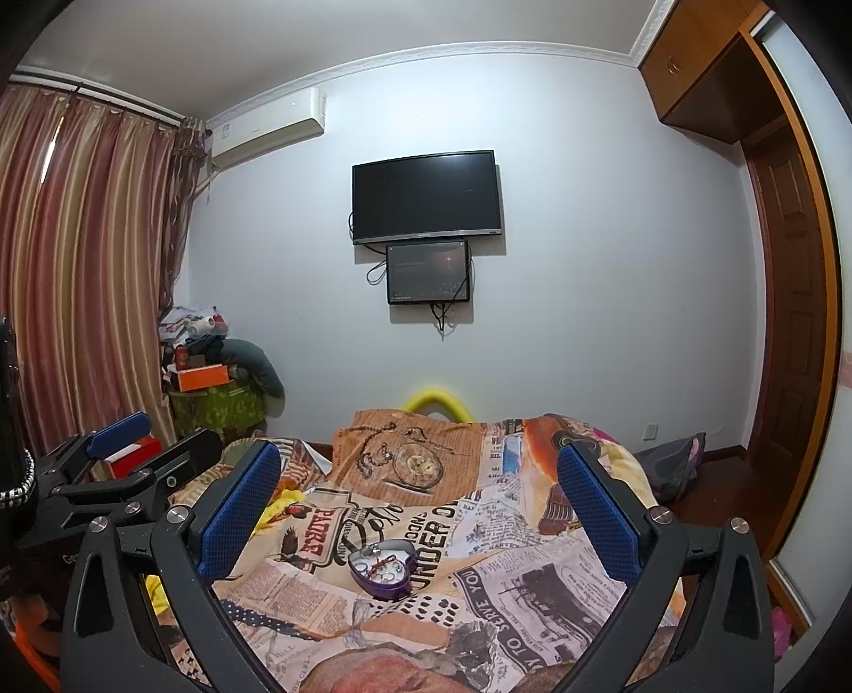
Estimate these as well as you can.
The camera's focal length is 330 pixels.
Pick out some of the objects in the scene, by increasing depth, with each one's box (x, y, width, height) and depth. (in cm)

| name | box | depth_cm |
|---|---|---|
| purple heart-shaped box | [348, 539, 69, 62] | 39.8 |
| dark gray bag | [634, 432, 72, 72] | 115.7 |
| orange box | [171, 364, 59, 28] | 138.6 |
| black wall-mounted television | [352, 151, 150, 93] | 143.6 |
| white air conditioner | [212, 87, 114, 82] | 144.9 |
| small black monitor | [386, 240, 85, 64] | 151.2 |
| yellow foam tube | [402, 388, 72, 35] | 161.8 |

